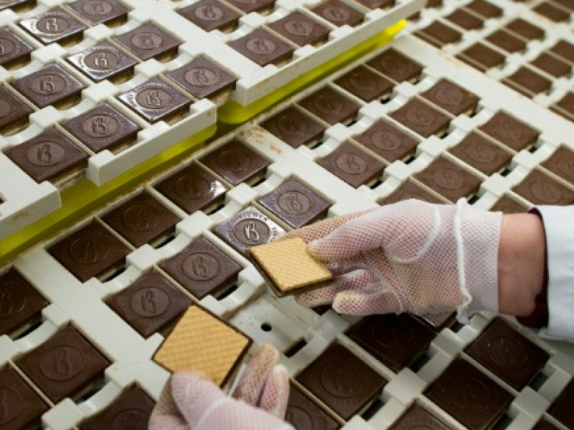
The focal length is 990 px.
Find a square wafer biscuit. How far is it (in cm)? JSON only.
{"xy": [203, 346], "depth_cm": 58.0}
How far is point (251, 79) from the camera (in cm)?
76.8
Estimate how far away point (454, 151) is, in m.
0.789
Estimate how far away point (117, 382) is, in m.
0.609
